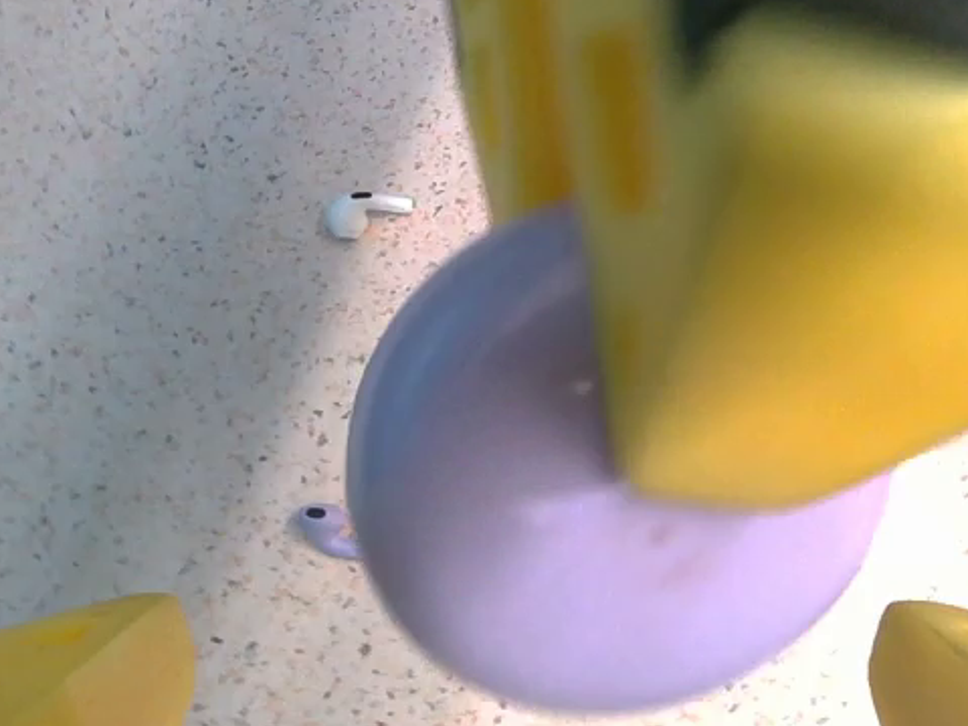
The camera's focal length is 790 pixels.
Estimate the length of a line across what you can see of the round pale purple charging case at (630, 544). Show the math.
Physical size ≈ 4.5 cm
Edge pixels: (383, 337), (769, 660)
Apparent size = sqrt((769 - 383)^2 + (660 - 337)^2) = 503 px
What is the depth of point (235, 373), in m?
0.283
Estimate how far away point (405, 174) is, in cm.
31.0
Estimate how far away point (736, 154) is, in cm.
3.1
